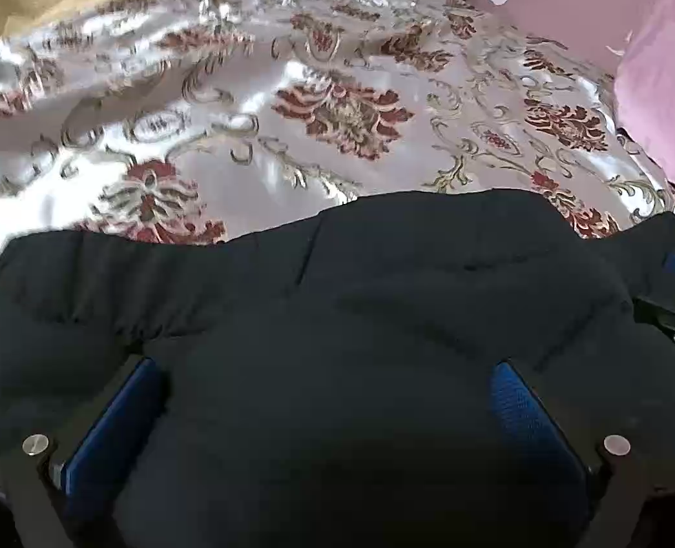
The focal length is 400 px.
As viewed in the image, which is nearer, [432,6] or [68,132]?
[68,132]

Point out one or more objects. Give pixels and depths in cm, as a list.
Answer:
- floral satin bedspread (215,108): 36.1 cm

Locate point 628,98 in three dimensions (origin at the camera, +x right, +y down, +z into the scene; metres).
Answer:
(0.595, -0.341, 0.587)

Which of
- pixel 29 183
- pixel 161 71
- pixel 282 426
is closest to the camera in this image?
pixel 282 426

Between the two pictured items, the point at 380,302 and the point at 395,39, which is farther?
the point at 395,39

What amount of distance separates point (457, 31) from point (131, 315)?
93.1 cm

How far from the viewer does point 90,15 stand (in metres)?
0.465

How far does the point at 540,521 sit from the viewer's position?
0.230 ft

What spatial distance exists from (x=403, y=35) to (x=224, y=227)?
1.875 feet

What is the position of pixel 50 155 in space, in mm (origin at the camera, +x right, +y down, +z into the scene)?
(-247, -98, 266)

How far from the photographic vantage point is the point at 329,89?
435 millimetres

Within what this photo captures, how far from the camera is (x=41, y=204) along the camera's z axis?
229 millimetres

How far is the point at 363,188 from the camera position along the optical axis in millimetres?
326

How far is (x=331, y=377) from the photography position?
0.110 meters

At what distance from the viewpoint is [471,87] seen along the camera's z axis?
0.541 meters

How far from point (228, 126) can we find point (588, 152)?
1.613 ft

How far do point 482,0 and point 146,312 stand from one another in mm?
1740

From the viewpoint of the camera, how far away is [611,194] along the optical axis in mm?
419
